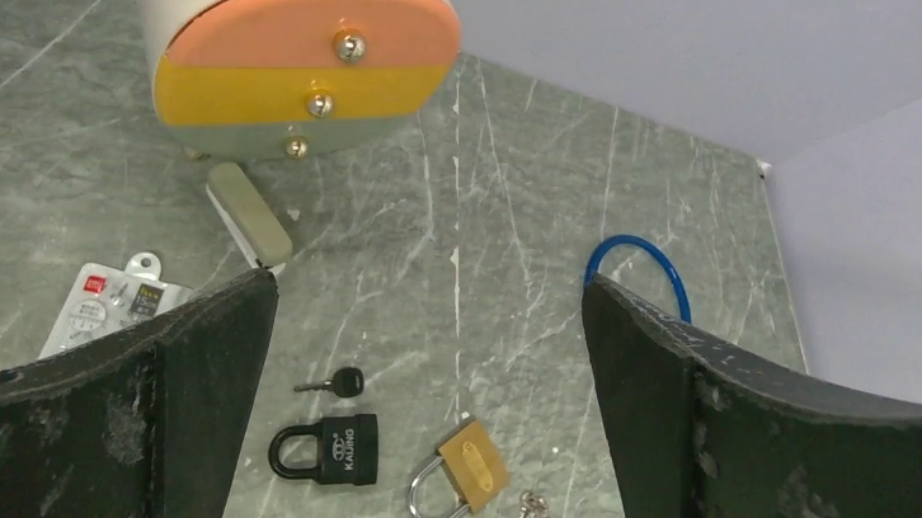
Operator: Fingertips to the white cylinder: how far?
Robot: 0.257 meters
Operator: What advance is still needed to bring the fingertips level with the black padlock at pixel (325, 451)?
Robot: 0.052 meters
Operator: Relative to the TCP, is the brass padlock at pixel (465, 471) off to the right?
Robot: yes
Operator: how far forward must the claw go to be level with the black-headed key
Robot: 0.111 meters
Operator: Relative to the gripper, how far over to the left or right is the black padlock at pixel (325, 451)?
Robot: left: 0.096 meters
